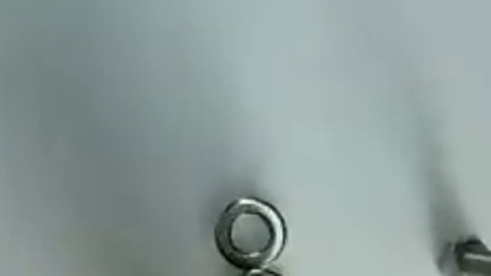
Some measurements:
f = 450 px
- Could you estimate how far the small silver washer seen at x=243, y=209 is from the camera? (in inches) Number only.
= 4.6
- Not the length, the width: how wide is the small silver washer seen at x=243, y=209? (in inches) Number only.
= 0.7
